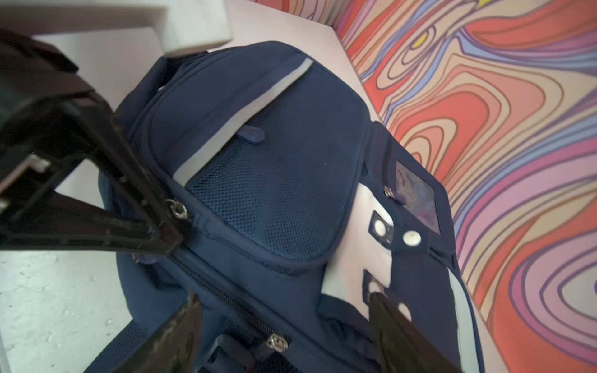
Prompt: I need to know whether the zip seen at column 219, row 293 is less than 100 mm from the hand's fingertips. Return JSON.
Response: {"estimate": true}

